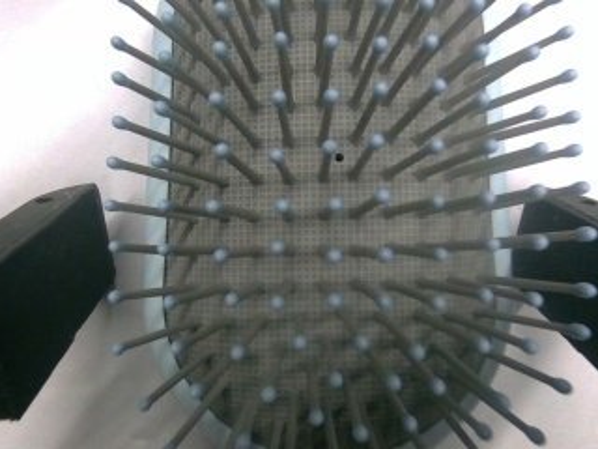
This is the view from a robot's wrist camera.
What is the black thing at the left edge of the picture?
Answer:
It looks like one of the gripper's fingers.
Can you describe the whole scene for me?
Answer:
A paddle-style hairbrush fills most of the view, with grey bristles tipped in pale blue and a light blue rim around a grey textured pad. Black gripper fingers are visible on the left and right sides. The surface behind it is whitish.
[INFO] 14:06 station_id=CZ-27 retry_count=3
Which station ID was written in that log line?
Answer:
The station ID in the log line is CZ-27.
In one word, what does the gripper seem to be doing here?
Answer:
Grasping
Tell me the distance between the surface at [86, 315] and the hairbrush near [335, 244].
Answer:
0.043 m
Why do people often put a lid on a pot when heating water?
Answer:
A lid keeps the heat in, so the water boils sooner.
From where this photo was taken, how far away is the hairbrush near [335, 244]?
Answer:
0.070 m
